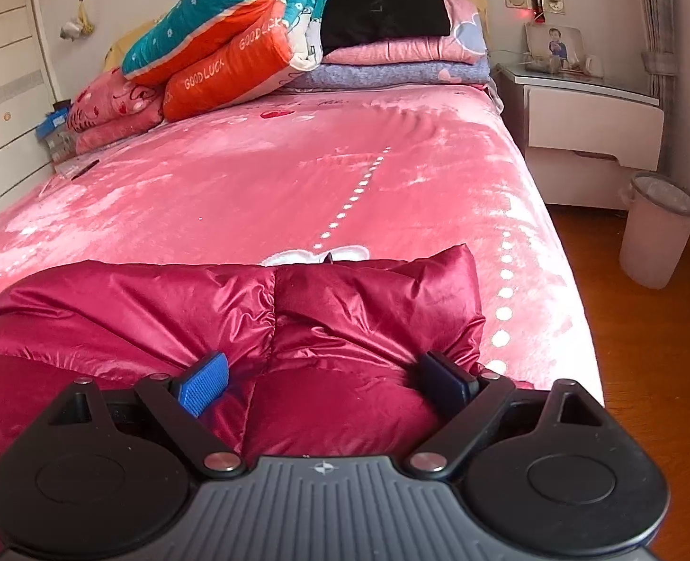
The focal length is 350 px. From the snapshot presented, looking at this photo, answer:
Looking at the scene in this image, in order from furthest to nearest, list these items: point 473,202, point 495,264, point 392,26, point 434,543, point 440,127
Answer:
1. point 392,26
2. point 440,127
3. point 473,202
4. point 495,264
5. point 434,543

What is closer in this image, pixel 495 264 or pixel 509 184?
pixel 495 264

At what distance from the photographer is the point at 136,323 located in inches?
5.53

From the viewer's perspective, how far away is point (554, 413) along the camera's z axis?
68 millimetres

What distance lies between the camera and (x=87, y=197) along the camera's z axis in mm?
489

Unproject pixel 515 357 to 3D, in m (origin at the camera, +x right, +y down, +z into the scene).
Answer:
(0.079, 0.036, 0.147)

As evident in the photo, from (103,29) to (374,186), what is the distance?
2.10 meters

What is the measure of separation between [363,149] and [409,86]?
511 millimetres

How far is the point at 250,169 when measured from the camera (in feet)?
1.40

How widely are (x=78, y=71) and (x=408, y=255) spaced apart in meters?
2.42

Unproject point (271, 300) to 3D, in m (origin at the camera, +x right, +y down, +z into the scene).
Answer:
(-0.033, 0.009, 0.153)

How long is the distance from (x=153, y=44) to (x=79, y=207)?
0.67 meters

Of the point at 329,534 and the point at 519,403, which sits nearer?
the point at 329,534

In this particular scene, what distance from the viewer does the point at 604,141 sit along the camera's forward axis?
2.457ft

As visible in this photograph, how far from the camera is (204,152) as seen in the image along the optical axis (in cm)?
55.2

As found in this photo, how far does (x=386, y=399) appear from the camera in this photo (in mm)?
119

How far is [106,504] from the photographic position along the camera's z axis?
0.04m

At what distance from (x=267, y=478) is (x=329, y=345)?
8.3cm

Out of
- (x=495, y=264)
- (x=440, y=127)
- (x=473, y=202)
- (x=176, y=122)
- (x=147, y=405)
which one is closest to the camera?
(x=147, y=405)

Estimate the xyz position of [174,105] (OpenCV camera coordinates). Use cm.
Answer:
(-53.9, -55.9, 92.3)

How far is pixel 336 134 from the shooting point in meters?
0.50

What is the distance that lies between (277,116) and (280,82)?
0.708 feet

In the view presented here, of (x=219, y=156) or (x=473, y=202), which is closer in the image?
(x=473, y=202)
